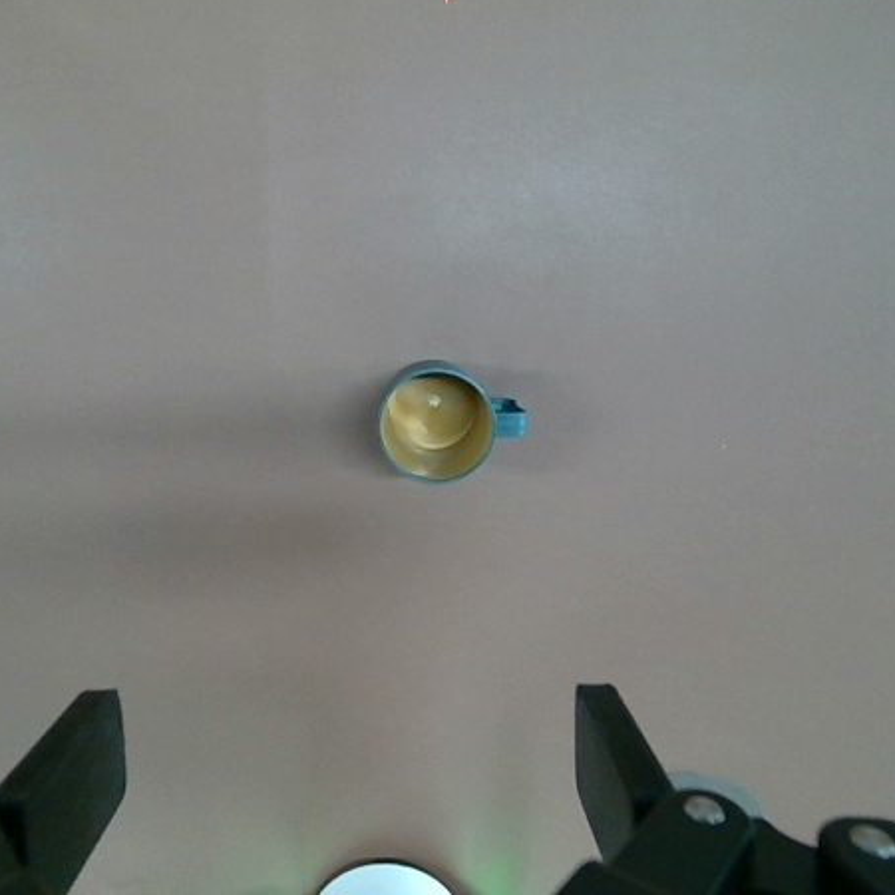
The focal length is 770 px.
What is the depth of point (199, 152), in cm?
59.9
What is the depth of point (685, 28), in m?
0.57
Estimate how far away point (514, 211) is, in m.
0.60
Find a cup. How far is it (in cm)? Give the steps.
Pixel: (442, 422)
Endpoints: (386, 394), (489, 455)
Size in the image = sqrt((489 - 386)**2 + (455 - 394)**2) = 120 px
Real size ~ 9.7 cm
Distance = focal length * real size / size in the image = 770 * 9.7 / 120 = 62.2 cm
